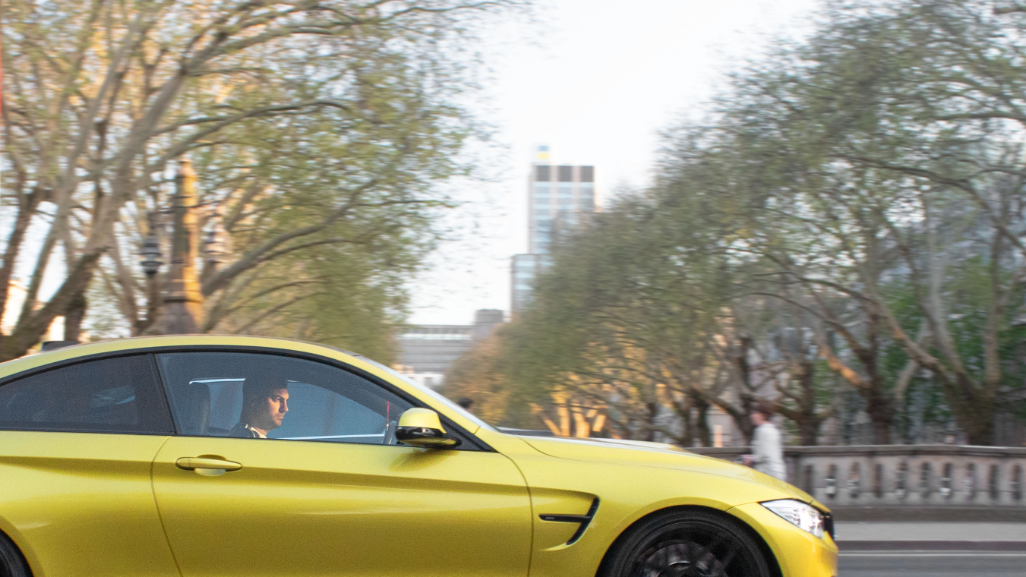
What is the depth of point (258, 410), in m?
6.879
